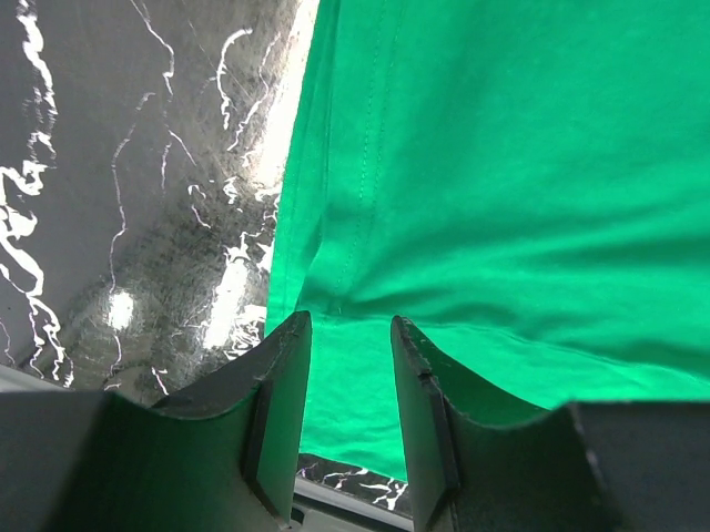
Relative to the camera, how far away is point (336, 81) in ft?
0.514

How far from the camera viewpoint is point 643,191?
162 millimetres

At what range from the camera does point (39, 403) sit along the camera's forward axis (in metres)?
0.033

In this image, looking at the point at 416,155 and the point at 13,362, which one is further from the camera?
the point at 13,362

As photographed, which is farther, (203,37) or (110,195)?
(110,195)

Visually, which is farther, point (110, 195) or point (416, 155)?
point (110, 195)

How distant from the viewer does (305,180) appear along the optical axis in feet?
0.608

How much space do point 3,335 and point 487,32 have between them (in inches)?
13.55

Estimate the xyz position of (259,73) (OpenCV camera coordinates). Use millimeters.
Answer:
(-38, -76, 165)

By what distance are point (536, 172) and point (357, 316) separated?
0.360 feet

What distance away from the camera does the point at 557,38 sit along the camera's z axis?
0.462ft

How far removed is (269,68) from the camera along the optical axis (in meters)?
0.163

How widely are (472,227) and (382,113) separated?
0.060 metres

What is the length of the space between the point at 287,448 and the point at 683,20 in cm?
17.2

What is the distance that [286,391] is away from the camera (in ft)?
0.332

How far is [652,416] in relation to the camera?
0.033 metres

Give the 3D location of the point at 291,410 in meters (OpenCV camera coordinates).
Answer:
(-0.016, 0.035, 0.108)

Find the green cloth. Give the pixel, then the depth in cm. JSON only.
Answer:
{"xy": [499, 166], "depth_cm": 16.7}
